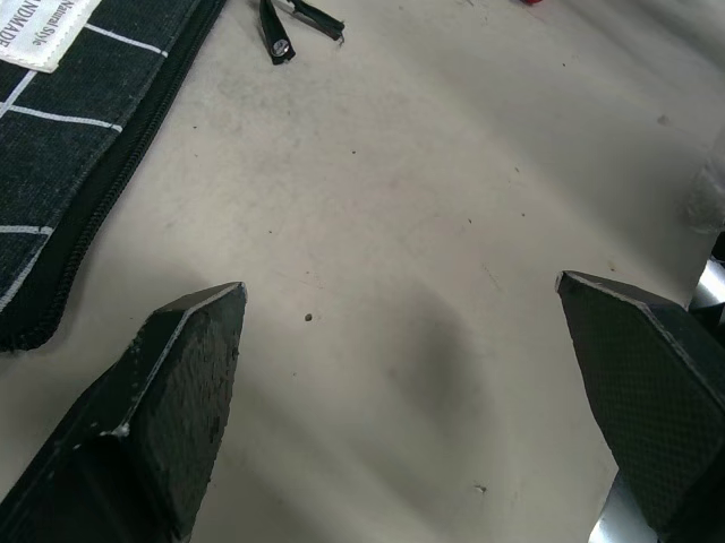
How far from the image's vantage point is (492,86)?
0.206m

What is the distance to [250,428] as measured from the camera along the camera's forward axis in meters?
0.106

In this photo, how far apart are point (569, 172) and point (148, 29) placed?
0.559ft

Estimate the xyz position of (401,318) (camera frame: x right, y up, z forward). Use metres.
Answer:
(0.011, -0.013, 0.133)

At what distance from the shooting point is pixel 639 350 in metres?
0.070

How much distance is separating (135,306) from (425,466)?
8.4 centimetres

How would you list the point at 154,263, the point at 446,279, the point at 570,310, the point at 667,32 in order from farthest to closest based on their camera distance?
the point at 667,32 → the point at 446,279 → the point at 154,263 → the point at 570,310

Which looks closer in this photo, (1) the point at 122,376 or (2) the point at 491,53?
(1) the point at 122,376

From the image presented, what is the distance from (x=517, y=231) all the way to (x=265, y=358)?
4.04 inches

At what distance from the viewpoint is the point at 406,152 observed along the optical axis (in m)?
0.168

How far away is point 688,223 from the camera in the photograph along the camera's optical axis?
20.0 centimetres

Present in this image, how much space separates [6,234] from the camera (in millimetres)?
103

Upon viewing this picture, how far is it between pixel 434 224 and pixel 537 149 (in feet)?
0.242

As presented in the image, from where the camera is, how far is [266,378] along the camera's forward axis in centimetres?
11.3

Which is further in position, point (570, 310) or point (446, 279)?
point (446, 279)

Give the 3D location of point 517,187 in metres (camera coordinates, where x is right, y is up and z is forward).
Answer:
(0.061, 0.034, 0.177)

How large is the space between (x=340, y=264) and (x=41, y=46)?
4.28 inches

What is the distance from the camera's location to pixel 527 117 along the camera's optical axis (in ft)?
0.663

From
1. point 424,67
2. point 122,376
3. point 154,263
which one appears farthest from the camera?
point 424,67

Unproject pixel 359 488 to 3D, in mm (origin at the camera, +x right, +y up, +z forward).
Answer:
(-1, -52, 107)

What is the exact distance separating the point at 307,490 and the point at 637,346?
0.250ft

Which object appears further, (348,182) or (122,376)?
(348,182)

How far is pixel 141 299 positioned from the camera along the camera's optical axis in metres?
0.113
